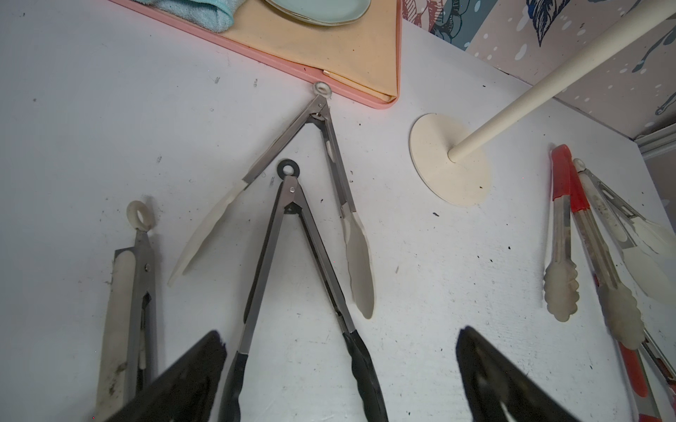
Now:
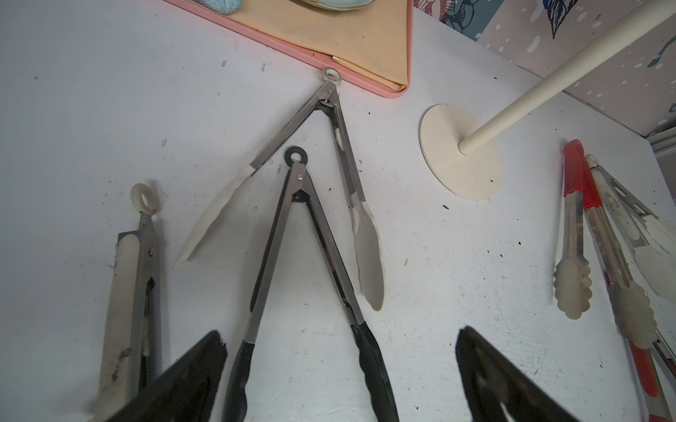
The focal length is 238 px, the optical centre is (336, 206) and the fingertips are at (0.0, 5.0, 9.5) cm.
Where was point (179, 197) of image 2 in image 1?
[174, 212]
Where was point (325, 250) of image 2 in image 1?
[317, 261]
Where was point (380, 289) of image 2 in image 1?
[370, 297]
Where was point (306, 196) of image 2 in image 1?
[298, 207]
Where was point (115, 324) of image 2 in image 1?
[112, 339]
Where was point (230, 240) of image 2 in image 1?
[225, 252]
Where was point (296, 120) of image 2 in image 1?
[288, 134]
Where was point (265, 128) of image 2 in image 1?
[258, 141]
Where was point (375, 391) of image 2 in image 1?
[367, 398]
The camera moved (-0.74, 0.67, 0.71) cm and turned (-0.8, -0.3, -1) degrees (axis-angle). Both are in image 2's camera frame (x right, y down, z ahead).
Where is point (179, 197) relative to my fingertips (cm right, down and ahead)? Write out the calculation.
Same point in image 1: (174, 212)
Lens distortion: small
Without the rotation = (174, 212) rotated by (0.8, 0.3, 1) degrees = (176, 206)
Parallax in y = 206 - 197 = 9 px, too small to triangulate
Depth ≈ 19.7 cm
Right of the camera = (x - centre x) * depth / focal length = (179 - 336) * 19.7 / 238 = -13.0 cm
Down from the camera = (y - centre y) * depth / focal length = (197 - 206) * 19.7 / 238 = -0.7 cm
From the fingertips = (right, down, depth) - fingertips = (-13.0, -0.7, 19.7) - (0.0, 5.0, 9.5) = (-13.0, -5.7, 10.2) cm
Between the fingers? no
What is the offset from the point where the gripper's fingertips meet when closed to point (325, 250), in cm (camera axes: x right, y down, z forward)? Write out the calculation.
Same point in image 1: (317, 261)
Lens distortion: small
Without the rotation = (317, 261) rotated by (0.8, 0.3, 1) degrees = (317, 257)
Parallax in x = 317 - 325 = -8 px, too small to triangulate
Depth ≈ 21.7 cm
Right of the camera ≈ -1.0 cm
Down from the camera ≈ 3.8 cm
From the fingertips = (right, down, depth) - fingertips = (-1.0, 3.8, 21.7) - (0.0, 5.0, 9.5) = (-1.0, -1.2, 12.2) cm
Between the fingers? no
